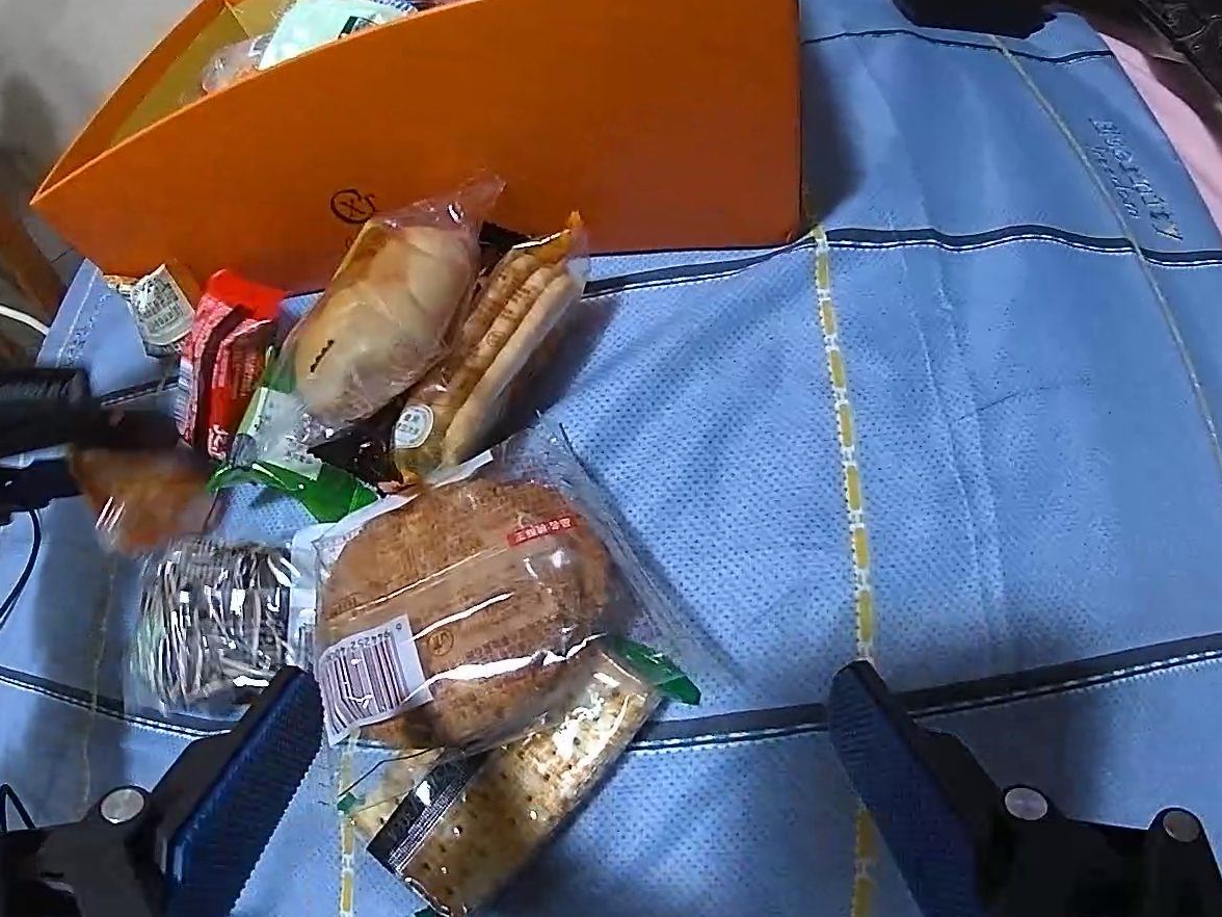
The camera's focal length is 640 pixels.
Input: How far off is the orange box from whoever took this picture?
[1] 8.7 cm
[2] 16.4 cm
[3] 4.6 cm
[4] 2.4 cm
Output: [2] 16.4 cm
Input: The biscuit bag at column 536, row 281 less wide than 5 cm?
[1] Yes
[2] No
Output: [1] Yes
Input: depth of the biscuit bag at column 536, row 281
[1] 76.8 cm
[2] 19.9 cm
[3] 10.2 cm
[4] 39.1 cm
Output: [2] 19.9 cm
Input: For this image, determine the depth of the small red packet at column 231, row 333.
[1] 22.6 cm
[2] 10.8 cm
[3] 47.4 cm
Output: [1] 22.6 cm
